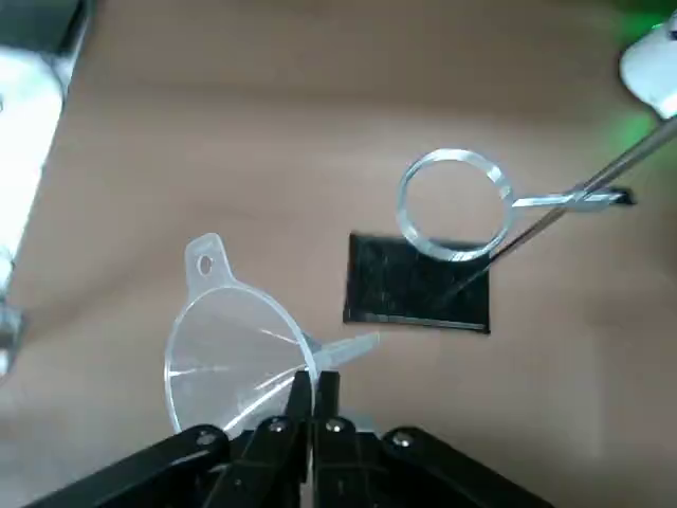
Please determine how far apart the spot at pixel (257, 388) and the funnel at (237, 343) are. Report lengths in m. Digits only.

0.029

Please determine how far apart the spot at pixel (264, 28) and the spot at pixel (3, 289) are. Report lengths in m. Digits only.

0.590

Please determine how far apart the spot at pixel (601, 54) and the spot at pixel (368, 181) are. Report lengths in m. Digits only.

0.476

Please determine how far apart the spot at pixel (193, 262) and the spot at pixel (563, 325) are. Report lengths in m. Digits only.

0.557

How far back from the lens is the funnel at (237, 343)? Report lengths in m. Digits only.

0.216

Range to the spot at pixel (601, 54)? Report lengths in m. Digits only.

0.706

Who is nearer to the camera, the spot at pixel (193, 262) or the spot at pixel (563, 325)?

spot at pixel (193, 262)

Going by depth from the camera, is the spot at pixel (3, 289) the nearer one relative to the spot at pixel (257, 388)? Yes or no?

No.

